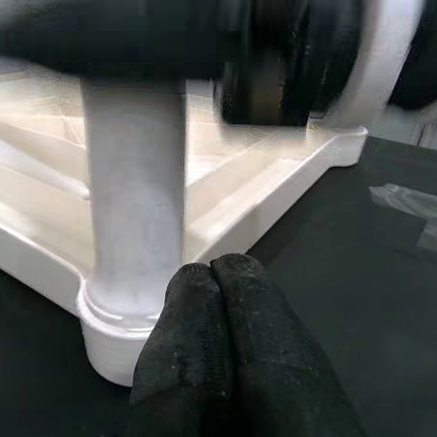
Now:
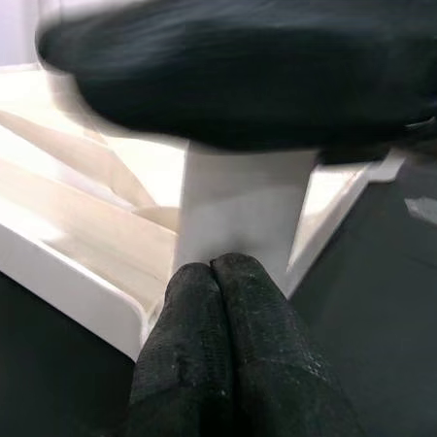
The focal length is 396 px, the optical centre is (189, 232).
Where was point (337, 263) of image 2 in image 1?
[299, 251]
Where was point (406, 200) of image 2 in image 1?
[371, 188]
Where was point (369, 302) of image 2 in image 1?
[326, 285]
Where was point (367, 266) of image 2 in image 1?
[328, 252]
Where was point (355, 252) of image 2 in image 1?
[318, 239]
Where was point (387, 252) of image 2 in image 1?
[348, 238]
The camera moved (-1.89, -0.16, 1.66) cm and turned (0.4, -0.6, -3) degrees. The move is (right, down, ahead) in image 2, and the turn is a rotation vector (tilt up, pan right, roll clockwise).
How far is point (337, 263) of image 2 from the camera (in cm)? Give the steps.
Same point in image 1: (299, 251)
Lens distortion: small
Without the rotation = (299, 251) rotated by (-0.4, 0.6, 3) degrees = (302, 260)
Parallax in x = 302 - 337 = -35 px
Pixels from centre = 302 - 189 = 113 px
Depth = (focal length * move right - pixels from centre * move ahead) / parallax = (396 * (-1.89) - 113 * 1.66) / (-35) = (-748.44 - 187.58) / (-35) = -936.02 / (-35) = 26.7 cm
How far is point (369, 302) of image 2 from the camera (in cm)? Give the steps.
Same point in image 1: (326, 285)
Lens distortion: small
Without the rotation = (326, 285) rotated by (-0.4, 0.6, 3) degrees = (328, 295)
Parallax in x = 328 - 369 = -41 px
Pixels from centre = 328 - 189 = 139 px
Depth = (focal length * move right - pixels from centre * move ahead) / parallax = (396 * (-1.89) - 139 * 1.66) / (-41) = (-748.44 - 230.74) / (-41) = -979.18 / (-41) = 23.9 cm
